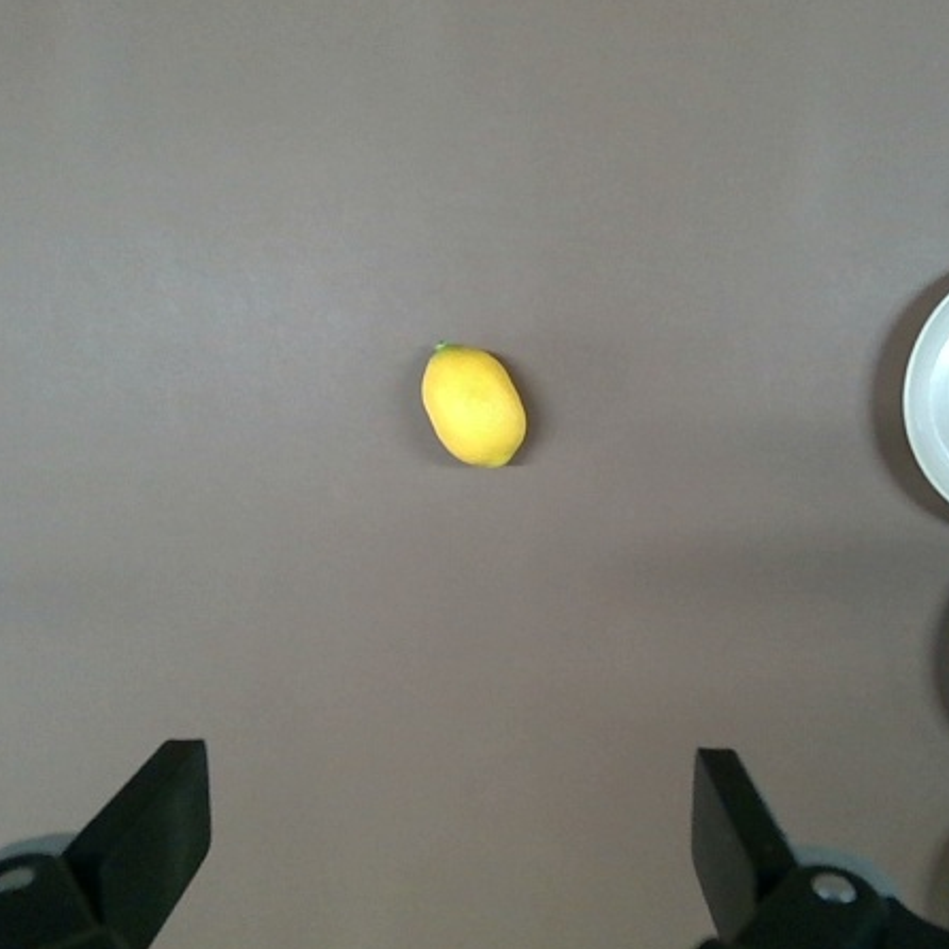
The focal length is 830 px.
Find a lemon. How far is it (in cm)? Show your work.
Pixel: (471, 403)
Edges: (443, 346), (502, 464)
Apparent span = √((502 - 443)² + (464 - 346)²) = 132 px
Actual span ≈ 8.9 cm
Distance from the camera = focal length · actual span / apparent span = 830 · 8.9 / 132 = 56.0 cm
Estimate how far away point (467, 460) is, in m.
0.567
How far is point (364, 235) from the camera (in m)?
0.587
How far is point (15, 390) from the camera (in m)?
0.608
